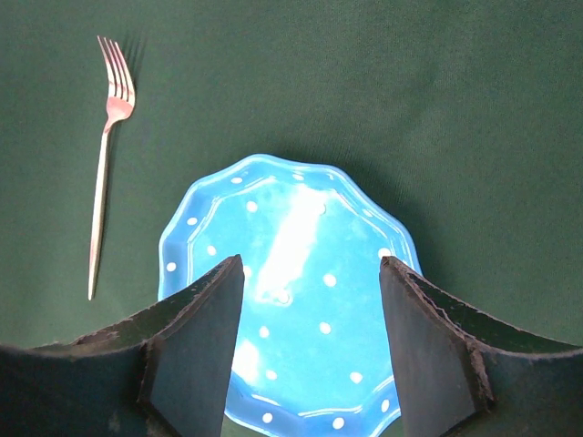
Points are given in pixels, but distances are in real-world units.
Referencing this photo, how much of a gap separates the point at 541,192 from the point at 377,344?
0.129 metres

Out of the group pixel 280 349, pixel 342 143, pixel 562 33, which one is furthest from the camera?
pixel 280 349

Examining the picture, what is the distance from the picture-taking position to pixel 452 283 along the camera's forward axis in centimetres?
22.4

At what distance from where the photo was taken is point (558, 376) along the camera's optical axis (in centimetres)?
4.3

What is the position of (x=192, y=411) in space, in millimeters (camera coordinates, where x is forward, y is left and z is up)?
(88, 22, -43)

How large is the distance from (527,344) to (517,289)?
16.7 centimetres

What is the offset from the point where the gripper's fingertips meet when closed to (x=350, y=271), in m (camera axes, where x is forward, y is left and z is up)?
(0.094, -0.029, -0.016)

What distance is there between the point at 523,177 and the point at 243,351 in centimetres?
21.8

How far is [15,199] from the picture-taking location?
0.379 m

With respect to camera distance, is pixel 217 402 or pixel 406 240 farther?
pixel 406 240

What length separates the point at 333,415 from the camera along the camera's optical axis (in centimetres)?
26.5

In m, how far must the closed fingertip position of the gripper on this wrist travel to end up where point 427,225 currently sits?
0.104

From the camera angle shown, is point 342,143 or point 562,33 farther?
point 342,143

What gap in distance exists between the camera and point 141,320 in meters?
0.089

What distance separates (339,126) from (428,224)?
0.079 metres

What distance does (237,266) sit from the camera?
0.138 meters

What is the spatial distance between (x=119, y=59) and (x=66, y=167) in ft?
0.366

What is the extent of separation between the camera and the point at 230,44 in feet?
0.846

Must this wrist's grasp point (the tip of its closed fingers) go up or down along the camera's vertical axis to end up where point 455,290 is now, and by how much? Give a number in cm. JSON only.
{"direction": "down", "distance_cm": 2.5}

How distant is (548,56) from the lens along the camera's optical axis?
0.183 m

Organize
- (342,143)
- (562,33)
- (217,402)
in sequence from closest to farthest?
(217,402)
(562,33)
(342,143)

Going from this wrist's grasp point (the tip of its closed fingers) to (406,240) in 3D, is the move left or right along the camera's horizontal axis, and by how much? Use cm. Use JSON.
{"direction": "right", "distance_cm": 5.4}

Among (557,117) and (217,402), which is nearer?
(217,402)

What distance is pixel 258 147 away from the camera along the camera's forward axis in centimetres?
26.3

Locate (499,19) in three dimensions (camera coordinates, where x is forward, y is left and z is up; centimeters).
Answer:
(18.9, -10.4, 9.9)

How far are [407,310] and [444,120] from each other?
0.467 ft

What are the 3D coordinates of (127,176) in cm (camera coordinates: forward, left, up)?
(31.9, 12.9, 3.4)
